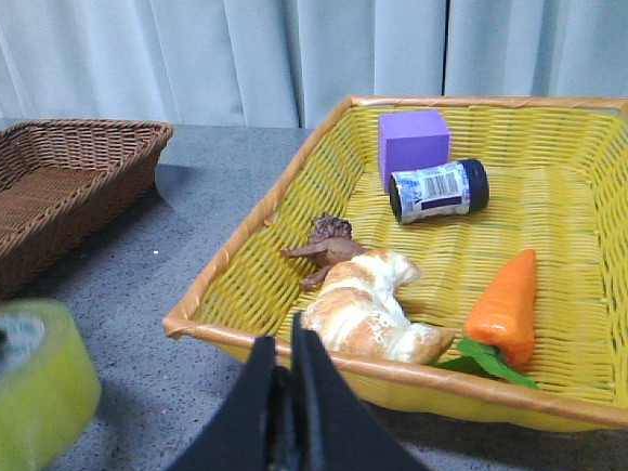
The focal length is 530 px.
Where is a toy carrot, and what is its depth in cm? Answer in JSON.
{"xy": [499, 322], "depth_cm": 31.3}
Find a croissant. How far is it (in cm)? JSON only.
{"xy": [357, 316], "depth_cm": 31.4}
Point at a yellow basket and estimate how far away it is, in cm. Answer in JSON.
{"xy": [552, 154], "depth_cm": 53.7}
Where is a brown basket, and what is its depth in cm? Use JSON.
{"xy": [23, 193], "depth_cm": 63.0}
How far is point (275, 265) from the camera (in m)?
0.412
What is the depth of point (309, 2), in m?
0.664
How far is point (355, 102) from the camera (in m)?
0.577
